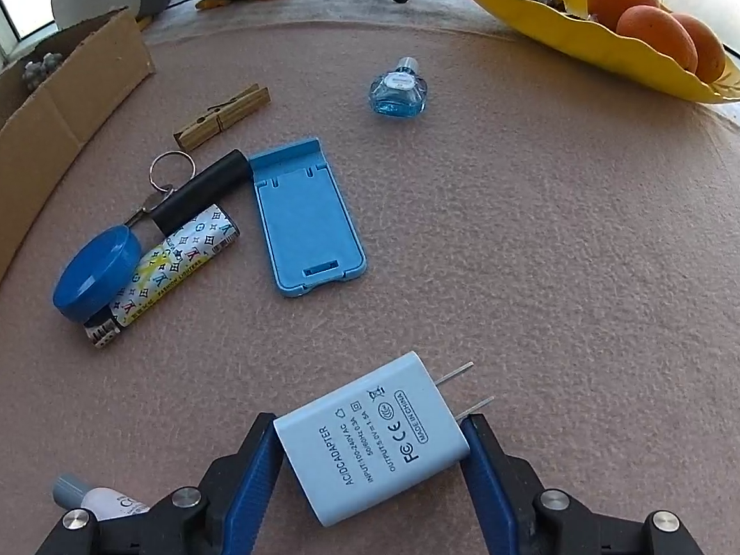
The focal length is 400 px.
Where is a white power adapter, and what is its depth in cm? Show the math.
Location: (373, 438)
Opposite edges: (363, 376), (416, 482)
Span in pixels = sqrt((416 - 363)**2 + (482 - 376)**2) = 119 px
Actual span ~ 3.3 cm
Depth = focal length * actual span / span in pixels = 400 * 3.3 / 119 = 11.1 cm
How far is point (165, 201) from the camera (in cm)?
15.7
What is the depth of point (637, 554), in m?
0.060
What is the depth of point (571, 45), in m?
0.193
